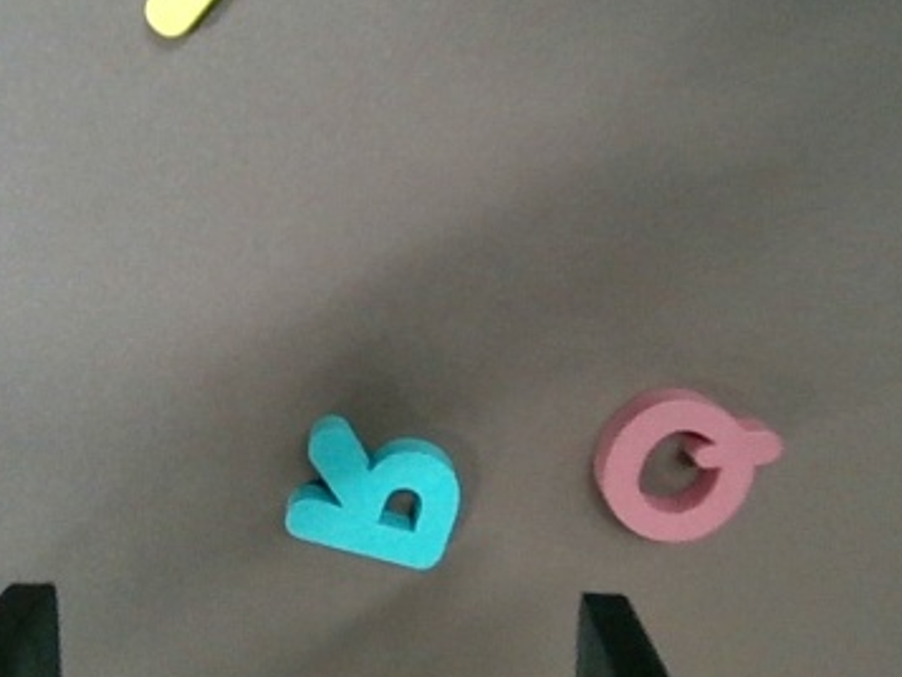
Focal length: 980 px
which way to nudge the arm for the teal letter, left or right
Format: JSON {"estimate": "right"}
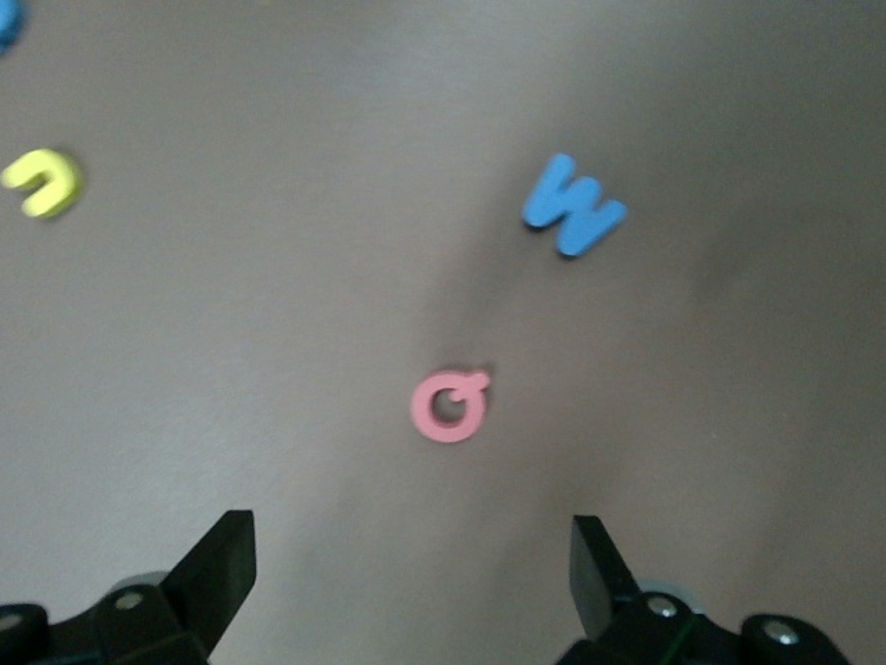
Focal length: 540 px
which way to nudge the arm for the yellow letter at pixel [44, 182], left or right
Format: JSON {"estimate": "left"}
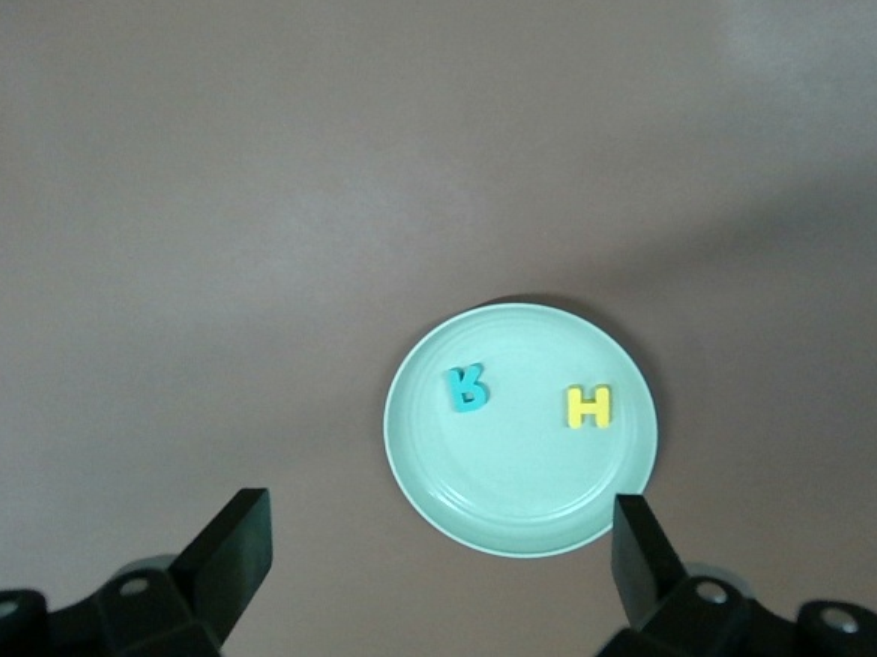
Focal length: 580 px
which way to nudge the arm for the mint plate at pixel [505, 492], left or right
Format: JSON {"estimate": "right"}
